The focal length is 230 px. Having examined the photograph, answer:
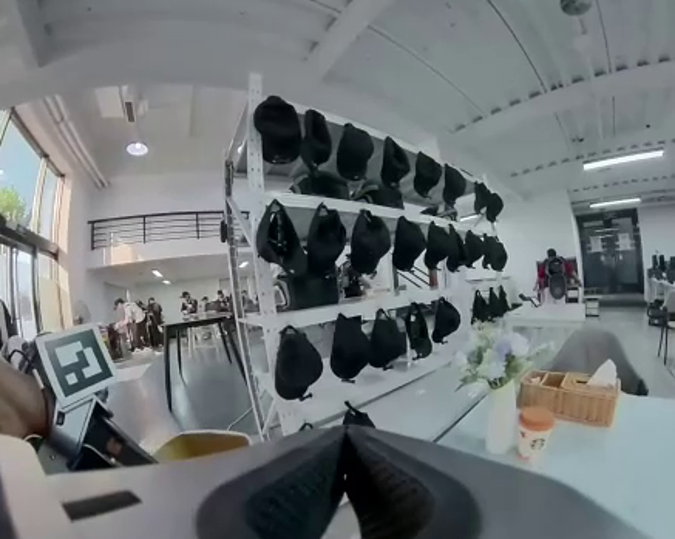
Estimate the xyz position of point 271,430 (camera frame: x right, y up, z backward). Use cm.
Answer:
(-42.8, -98.1, -120.9)

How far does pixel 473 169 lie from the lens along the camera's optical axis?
10.261ft

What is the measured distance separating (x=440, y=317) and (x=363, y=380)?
1.809 feet

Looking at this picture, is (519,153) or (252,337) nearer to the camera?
(252,337)

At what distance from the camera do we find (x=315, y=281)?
3.440ft

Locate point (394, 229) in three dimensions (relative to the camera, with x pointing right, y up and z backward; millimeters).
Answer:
(301, 218, -1231)

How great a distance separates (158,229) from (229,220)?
20.338ft

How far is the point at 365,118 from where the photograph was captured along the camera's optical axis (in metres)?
2.124

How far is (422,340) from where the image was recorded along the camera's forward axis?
105.6 cm

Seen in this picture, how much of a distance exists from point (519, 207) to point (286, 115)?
220.04 inches

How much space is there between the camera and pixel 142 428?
124.1 centimetres

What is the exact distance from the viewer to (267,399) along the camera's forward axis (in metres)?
1.242

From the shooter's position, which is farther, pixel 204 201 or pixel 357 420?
pixel 204 201

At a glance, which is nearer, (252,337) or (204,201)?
(252,337)

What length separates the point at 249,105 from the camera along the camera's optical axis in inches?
31.92

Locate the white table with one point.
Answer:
(629, 487)

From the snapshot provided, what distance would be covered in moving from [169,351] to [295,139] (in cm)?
198.2

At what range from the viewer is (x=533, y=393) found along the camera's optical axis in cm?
53.3
